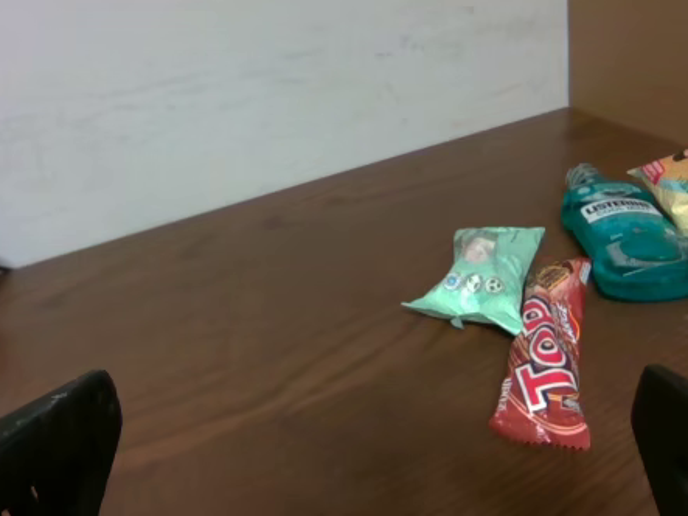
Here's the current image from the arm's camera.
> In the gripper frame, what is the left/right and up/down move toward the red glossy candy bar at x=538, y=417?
The in-plane displacement from the gripper axis to the red glossy candy bar at x=538, y=417 amounts to 9.1cm right and 13.2cm down.
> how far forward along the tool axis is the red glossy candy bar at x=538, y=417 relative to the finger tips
Projected onto the approach axis, the distance from the fingertips to the red glossy candy bar comes to 13.6cm.
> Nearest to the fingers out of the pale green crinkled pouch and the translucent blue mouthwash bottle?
Among the pale green crinkled pouch and the translucent blue mouthwash bottle, the end effector's fingertips are closer to the pale green crinkled pouch.
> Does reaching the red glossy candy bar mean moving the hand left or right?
In this image, the red glossy candy bar sits on the gripper's right.
